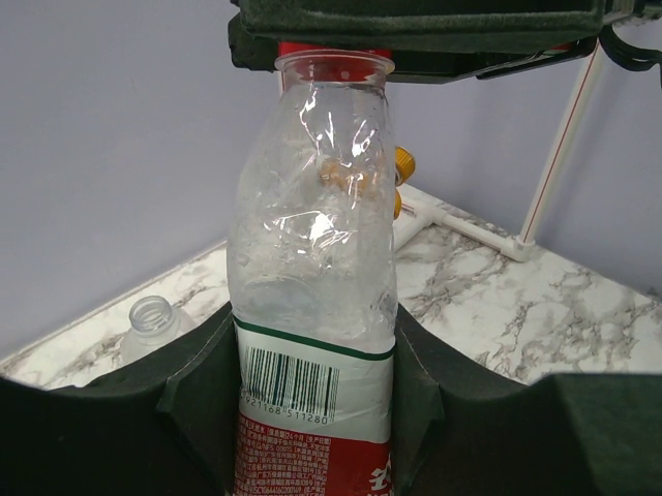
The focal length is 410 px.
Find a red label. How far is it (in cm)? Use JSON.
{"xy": [279, 460], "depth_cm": 10.3}
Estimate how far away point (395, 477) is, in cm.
10.1
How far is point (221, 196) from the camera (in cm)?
77.0
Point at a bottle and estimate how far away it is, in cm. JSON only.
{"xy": [311, 268], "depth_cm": 9.9}
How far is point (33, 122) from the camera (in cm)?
50.2
